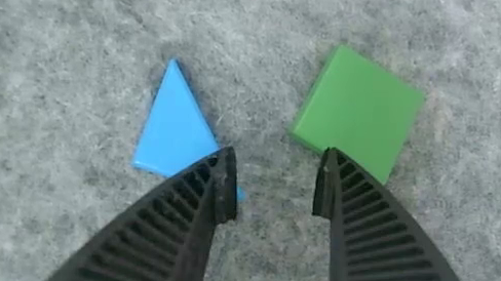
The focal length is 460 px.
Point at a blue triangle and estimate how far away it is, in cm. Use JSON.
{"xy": [176, 130], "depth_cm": 14.0}
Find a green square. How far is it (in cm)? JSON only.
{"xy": [357, 111], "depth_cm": 15.3}
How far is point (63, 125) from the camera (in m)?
0.14
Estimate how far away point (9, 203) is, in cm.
13.2
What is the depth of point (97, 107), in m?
0.14
